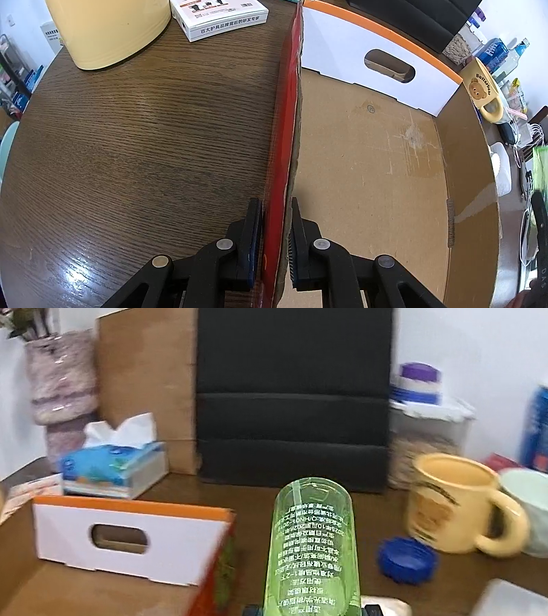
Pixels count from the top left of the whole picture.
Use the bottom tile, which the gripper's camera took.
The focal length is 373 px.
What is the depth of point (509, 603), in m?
0.239
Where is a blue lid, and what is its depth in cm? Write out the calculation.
Location: (407, 562)
Opposite edges: (378, 551), (434, 570)
Span in the image = sqrt((434 - 378)^2 + (570 - 551)^2) = 59 px
Actual span: about 5.4 cm
Depth = focal length * actual span / span in the image = 373 * 5.4 / 59 = 34.1 cm
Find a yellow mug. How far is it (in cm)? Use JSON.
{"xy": [462, 503], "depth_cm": 34.0}
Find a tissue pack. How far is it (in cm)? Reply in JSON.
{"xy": [112, 463], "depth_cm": 43.0}
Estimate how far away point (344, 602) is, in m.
0.103
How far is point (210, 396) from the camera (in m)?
0.453
